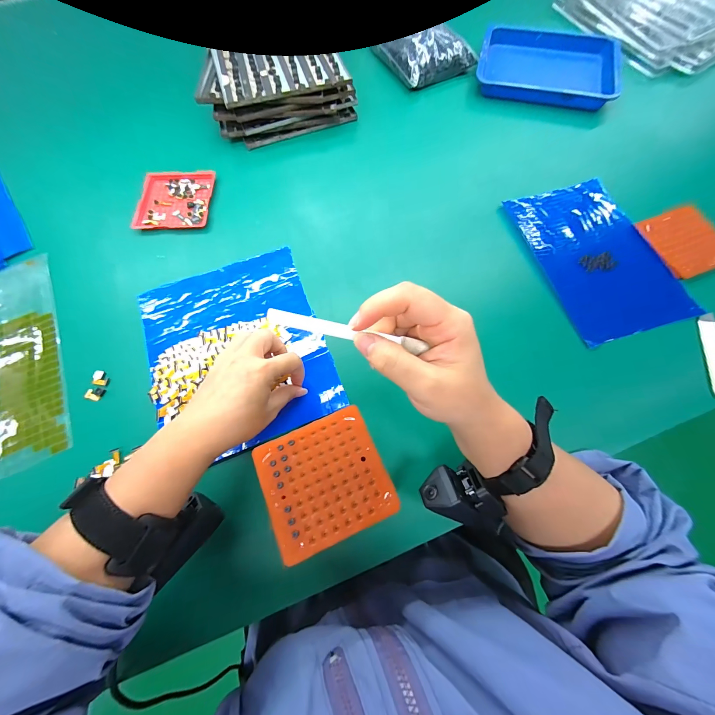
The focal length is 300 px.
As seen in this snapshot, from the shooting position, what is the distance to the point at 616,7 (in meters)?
0.528

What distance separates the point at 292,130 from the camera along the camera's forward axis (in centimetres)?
46.3

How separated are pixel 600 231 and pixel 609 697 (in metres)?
0.449

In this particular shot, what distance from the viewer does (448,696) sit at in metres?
0.177

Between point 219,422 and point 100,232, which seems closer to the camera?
point 219,422

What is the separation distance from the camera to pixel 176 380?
33.2cm

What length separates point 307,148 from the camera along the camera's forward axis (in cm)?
45.7

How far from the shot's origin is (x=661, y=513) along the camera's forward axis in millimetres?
242

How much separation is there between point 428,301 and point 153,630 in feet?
1.140

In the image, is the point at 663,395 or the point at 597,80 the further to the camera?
the point at 597,80

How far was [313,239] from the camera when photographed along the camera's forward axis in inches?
15.38

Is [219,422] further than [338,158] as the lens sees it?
No

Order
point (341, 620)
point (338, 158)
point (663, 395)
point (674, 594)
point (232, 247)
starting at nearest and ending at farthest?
point (674, 594), point (341, 620), point (663, 395), point (232, 247), point (338, 158)

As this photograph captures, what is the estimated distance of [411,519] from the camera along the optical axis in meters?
0.281

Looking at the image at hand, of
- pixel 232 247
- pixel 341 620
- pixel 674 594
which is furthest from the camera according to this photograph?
pixel 232 247

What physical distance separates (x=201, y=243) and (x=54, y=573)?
14.45 inches

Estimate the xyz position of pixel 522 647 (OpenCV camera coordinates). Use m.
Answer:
(0.100, 0.177, 0.183)

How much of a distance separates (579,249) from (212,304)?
0.472 m

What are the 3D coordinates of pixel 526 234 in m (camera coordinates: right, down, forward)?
(0.220, -0.160, 0.391)

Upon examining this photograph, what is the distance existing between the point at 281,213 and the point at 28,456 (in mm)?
394

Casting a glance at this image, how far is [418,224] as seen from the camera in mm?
398

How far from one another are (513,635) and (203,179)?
592 millimetres

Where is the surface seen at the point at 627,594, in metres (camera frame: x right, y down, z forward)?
(0.177, 0.155, 0.197)
